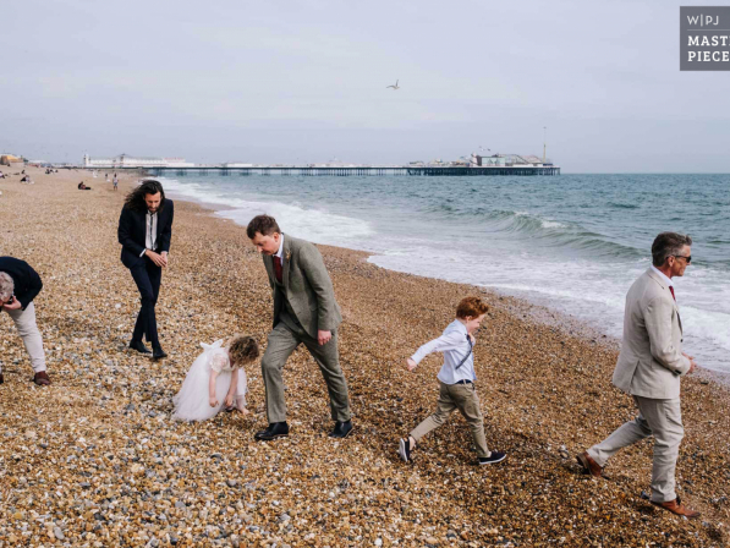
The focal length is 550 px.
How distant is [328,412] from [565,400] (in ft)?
9.81

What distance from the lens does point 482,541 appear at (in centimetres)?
366

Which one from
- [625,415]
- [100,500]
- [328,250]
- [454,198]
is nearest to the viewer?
[100,500]

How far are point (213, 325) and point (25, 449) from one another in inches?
146

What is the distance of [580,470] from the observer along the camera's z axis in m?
4.53

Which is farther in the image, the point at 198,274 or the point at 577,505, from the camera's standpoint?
the point at 198,274

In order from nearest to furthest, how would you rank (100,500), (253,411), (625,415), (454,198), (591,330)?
(100,500) → (253,411) → (625,415) → (591,330) → (454,198)

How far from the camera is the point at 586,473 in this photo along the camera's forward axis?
445 centimetres

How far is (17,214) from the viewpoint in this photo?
18.8 m

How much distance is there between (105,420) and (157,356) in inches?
59.6

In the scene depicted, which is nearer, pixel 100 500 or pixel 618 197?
pixel 100 500

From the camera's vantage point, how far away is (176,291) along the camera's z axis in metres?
9.17

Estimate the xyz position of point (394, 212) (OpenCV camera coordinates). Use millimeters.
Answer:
(1920, -4078, 36448)

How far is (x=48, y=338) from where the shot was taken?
6280 mm

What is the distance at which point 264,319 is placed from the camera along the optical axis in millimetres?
8253

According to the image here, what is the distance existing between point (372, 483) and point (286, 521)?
793 mm

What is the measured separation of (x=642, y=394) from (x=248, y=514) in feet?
9.21

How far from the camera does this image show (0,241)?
41.1ft

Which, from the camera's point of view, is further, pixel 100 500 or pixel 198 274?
pixel 198 274

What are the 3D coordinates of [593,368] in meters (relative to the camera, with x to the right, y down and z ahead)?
(3.16, 1.31, 7.74)

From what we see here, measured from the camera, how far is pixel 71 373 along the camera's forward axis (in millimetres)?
5446

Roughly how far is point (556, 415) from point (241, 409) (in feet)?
11.2

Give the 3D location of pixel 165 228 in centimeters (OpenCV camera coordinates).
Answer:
(-221, -51, 599)
